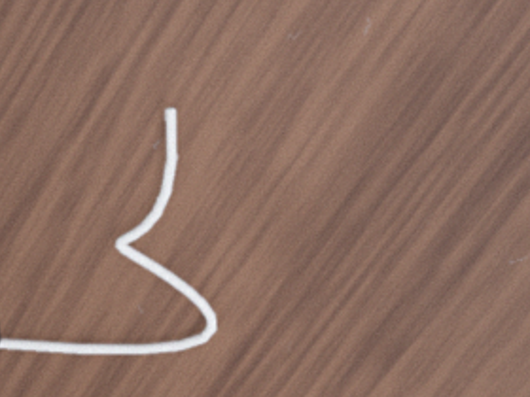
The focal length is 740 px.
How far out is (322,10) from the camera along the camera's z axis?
1.231 ft

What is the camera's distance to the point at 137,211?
1.349 feet

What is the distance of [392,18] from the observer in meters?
0.377

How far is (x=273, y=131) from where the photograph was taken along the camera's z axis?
0.397 meters

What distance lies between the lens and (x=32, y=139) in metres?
0.395
